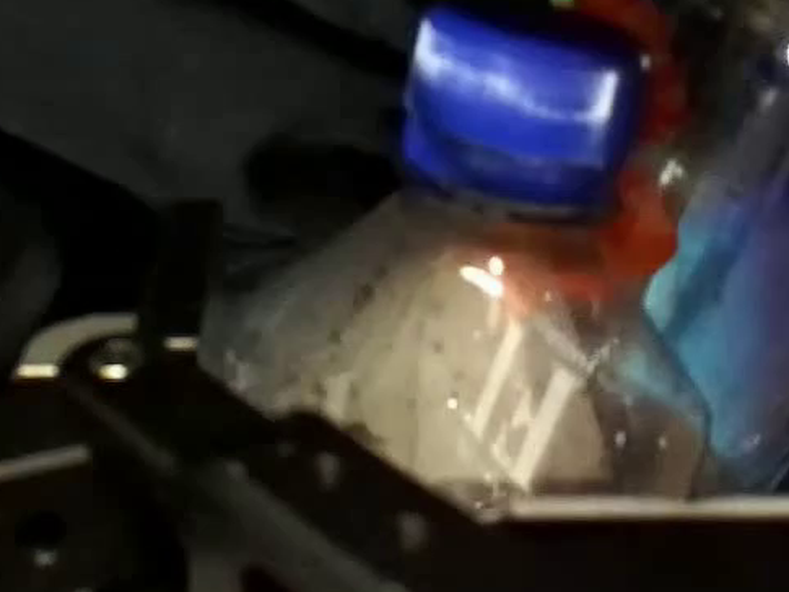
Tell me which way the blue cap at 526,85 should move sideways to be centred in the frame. Left
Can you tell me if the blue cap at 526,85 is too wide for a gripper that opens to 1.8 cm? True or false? True
